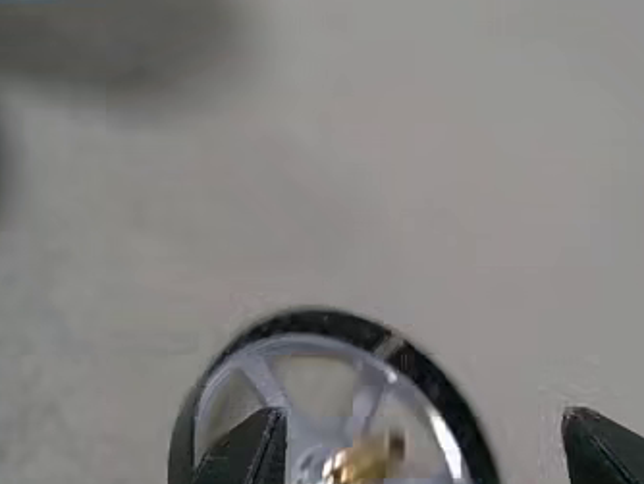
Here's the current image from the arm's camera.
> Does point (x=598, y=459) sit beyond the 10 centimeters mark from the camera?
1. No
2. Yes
1.
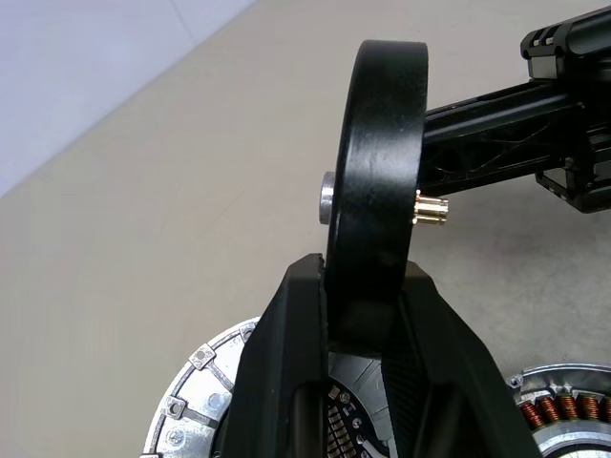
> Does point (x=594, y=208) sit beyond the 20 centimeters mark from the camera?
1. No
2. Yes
1.
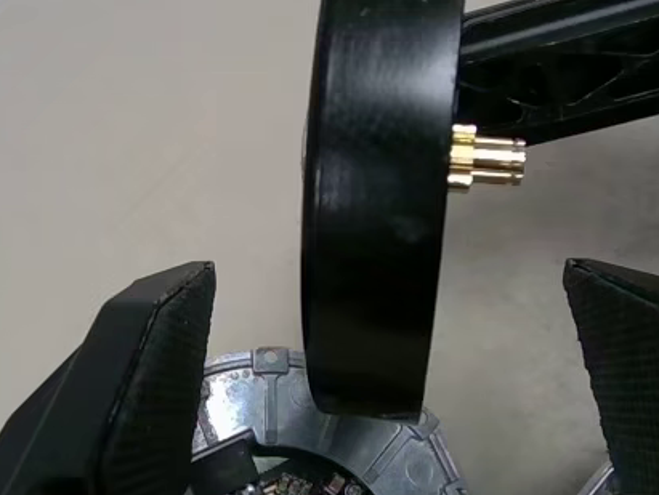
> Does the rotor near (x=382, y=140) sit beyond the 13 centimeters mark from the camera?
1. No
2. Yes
1.
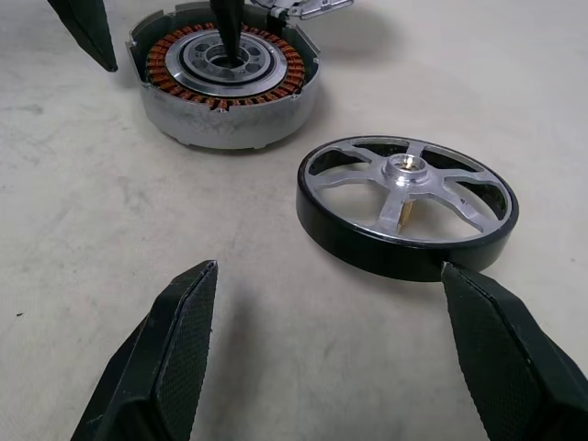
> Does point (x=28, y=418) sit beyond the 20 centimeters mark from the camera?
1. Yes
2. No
2.
